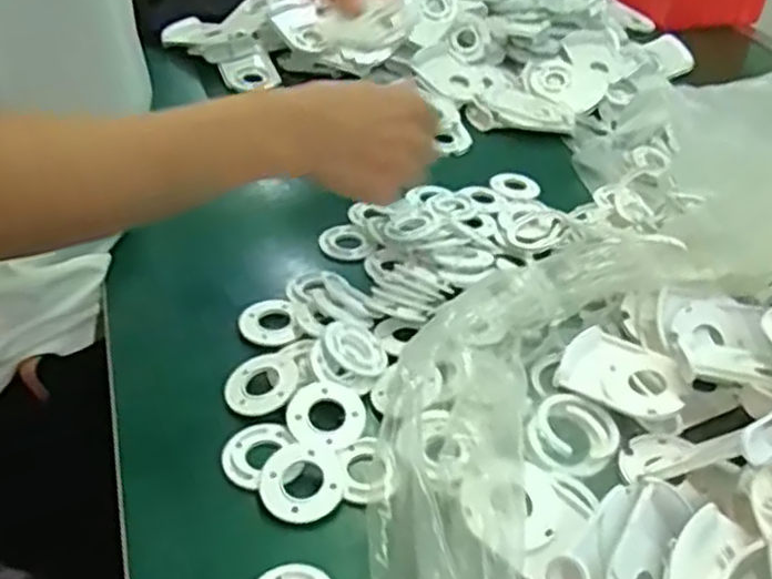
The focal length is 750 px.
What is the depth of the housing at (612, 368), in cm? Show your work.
Edges: (564, 352), (685, 404)
True size ~ 8.4 cm
Apparent size = sqrt((685 - 564)**2 + (404 - 352)**2) = 132 px
Distance from the camera = focal length * true size / apparent size = 750 * 8.4 / 132 = 47.7 cm
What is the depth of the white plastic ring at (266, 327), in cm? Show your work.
Edges: (237, 328), (301, 328)
True size ~ 4.2 cm
Apparent size = 301 - 237 = 64 px
Distance from the camera = focal length * true size / apparent size = 750 * 4.2 / 64 = 49.2 cm
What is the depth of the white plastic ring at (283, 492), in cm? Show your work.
Edges: (257, 487), (344, 487)
True size ~ 4.6 cm
Apparent size = 344 - 257 = 87 px
Distance from the camera = focal length * true size / apparent size = 750 * 4.6 / 87 = 39.7 cm
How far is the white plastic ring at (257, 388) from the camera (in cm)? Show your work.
Edges: (224, 384), (299, 384)
True size ~ 4.5 cm
Apparent size = 299 - 224 = 75 px
Distance from the camera = focal length * true size / apparent size = 750 * 4.5 / 75 = 45.0 cm
